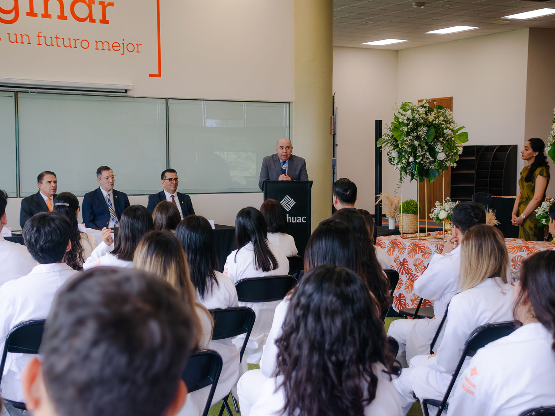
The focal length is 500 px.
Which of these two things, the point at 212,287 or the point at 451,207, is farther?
the point at 451,207

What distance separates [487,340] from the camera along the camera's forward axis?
2.03 m

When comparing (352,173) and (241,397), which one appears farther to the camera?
(352,173)

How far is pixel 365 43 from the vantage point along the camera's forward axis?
40.0 ft

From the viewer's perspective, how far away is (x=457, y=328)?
2.23m

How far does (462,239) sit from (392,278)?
663 millimetres

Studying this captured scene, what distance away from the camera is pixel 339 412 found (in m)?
1.29

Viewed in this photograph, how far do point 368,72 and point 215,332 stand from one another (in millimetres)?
11416

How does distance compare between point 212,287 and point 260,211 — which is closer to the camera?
point 212,287

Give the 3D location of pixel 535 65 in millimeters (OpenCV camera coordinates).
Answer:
(5438, -3021, 10633)

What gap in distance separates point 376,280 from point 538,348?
103 centimetres

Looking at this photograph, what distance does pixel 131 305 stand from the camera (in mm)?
612

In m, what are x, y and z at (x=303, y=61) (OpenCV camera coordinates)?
(0.37, -2.11, 7.28)

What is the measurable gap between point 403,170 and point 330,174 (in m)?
2.68

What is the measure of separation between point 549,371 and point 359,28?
403 inches

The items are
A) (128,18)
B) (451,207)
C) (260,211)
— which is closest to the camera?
(260,211)

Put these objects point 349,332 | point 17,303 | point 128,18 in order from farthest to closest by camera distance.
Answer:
point 128,18 → point 17,303 → point 349,332

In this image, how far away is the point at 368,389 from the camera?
1330 millimetres

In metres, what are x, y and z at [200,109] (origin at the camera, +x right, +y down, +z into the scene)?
(-1.07, -1.37, 7.00)

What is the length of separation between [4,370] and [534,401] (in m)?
2.16

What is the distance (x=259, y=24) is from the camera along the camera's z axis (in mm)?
7087

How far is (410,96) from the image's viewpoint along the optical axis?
12764 millimetres

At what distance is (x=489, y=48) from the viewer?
36.9 ft
